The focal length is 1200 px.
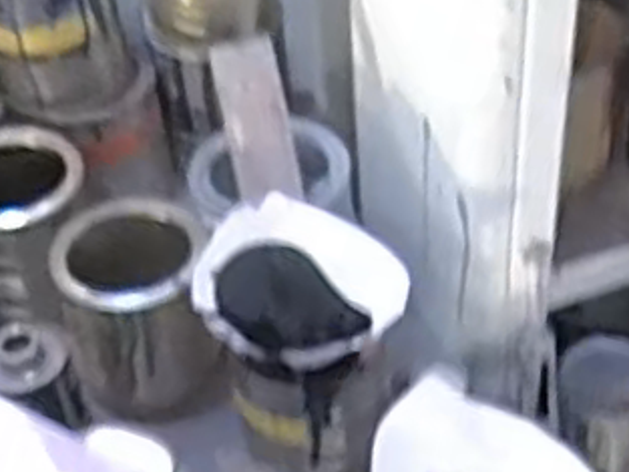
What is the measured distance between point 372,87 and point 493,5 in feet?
0.718

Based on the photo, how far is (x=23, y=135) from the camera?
34.01 inches

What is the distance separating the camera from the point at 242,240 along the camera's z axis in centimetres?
74.1

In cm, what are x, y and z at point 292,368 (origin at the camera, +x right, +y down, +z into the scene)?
(-1.2, 7.4, 67.3)

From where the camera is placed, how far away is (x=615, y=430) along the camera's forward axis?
1052mm

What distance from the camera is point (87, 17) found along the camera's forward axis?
861 millimetres

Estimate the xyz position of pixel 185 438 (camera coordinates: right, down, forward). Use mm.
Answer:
(-88, 139, 821)

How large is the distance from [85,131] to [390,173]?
9.13 inches

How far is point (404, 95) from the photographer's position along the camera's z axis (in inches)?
30.63

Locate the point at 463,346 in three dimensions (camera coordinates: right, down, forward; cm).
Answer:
(10.2, 7.5, 81.5)

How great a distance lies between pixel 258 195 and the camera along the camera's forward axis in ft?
2.449

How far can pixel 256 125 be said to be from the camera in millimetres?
745

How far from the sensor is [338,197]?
79.5 cm

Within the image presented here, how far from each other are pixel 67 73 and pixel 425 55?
0.296m

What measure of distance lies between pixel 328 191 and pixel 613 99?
21.2 cm

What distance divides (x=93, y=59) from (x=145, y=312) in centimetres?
22.0

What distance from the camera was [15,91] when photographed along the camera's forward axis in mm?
891
